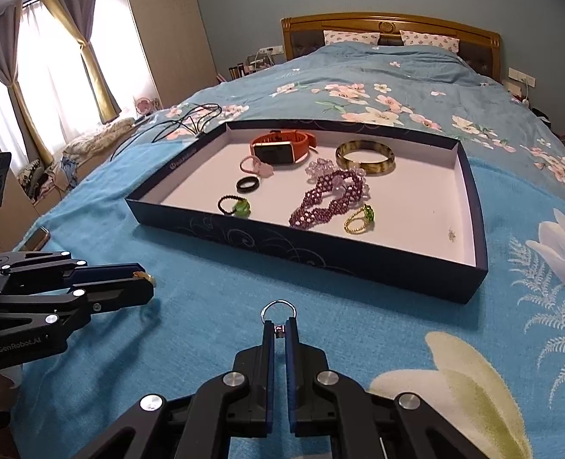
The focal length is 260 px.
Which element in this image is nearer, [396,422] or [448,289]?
[396,422]

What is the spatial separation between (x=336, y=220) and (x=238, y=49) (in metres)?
2.82

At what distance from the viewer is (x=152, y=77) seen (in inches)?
75.86

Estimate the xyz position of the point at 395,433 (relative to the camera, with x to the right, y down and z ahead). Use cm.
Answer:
(3.4, 5.8, 5.4)

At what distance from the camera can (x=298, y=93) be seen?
2.120ft

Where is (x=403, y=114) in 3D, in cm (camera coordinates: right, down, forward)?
(28.4, -28.3, 54.1)

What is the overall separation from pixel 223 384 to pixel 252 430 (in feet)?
0.06

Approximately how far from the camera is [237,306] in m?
0.15

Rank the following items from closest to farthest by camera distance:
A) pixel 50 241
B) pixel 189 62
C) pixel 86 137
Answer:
pixel 50 241 → pixel 86 137 → pixel 189 62

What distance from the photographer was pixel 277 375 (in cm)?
12.1

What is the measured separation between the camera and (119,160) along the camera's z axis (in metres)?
0.43

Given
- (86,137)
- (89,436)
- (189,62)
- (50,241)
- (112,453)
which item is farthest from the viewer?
(189,62)

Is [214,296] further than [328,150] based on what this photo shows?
No

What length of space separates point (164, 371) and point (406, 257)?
0.15 meters

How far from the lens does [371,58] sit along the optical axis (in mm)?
1346

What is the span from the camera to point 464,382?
9.3 centimetres

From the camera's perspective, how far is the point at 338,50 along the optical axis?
1525 millimetres

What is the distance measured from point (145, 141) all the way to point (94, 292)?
84.7 cm

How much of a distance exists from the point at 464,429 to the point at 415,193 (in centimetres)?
18.6

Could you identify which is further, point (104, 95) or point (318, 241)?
point (104, 95)

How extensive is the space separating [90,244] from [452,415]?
1.132ft

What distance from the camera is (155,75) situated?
6.378 ft

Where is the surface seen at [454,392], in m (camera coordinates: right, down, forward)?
(0.087, 0.077, 0.091)
